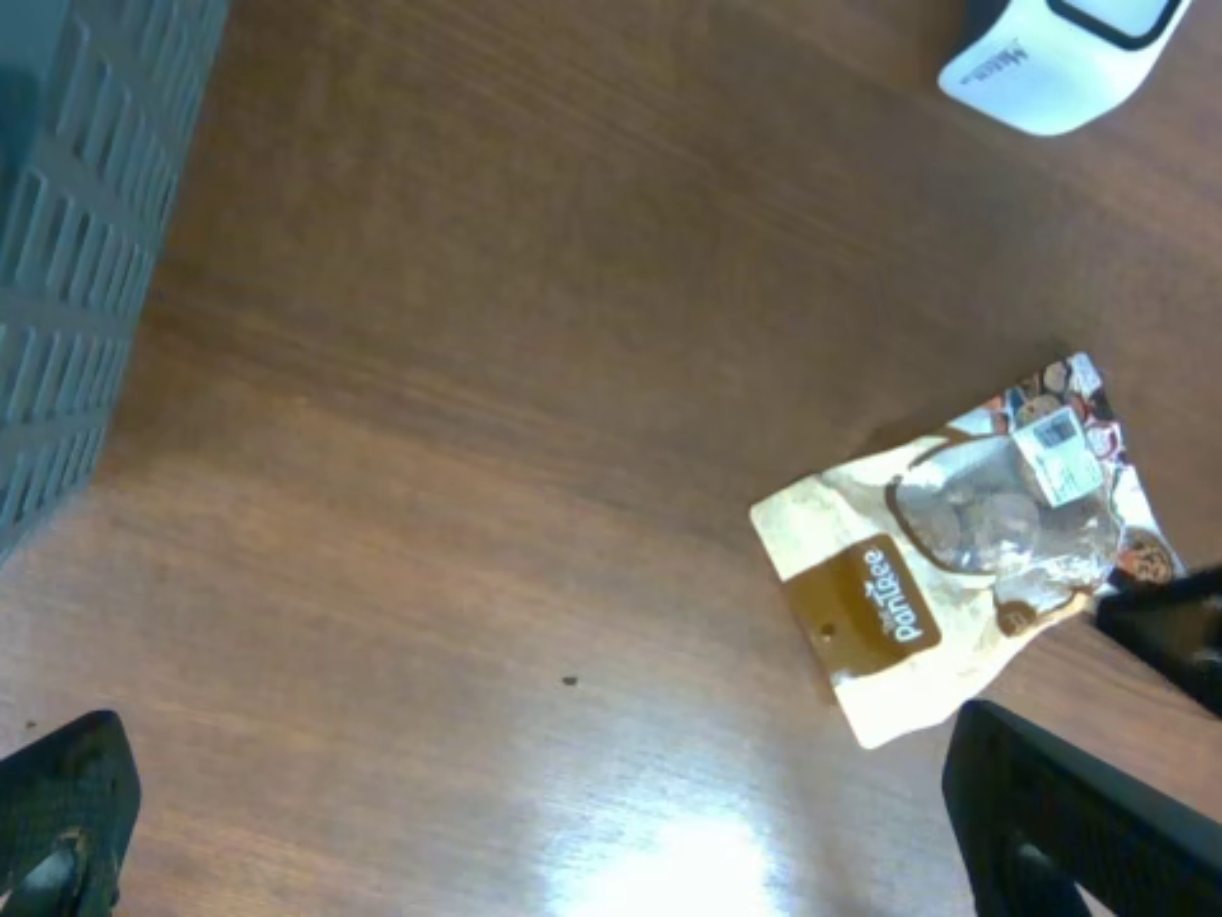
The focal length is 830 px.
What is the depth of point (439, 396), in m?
0.425
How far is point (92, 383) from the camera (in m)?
0.318
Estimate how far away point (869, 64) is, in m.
0.457
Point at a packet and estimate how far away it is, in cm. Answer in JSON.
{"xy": [948, 543], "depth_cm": 49.0}
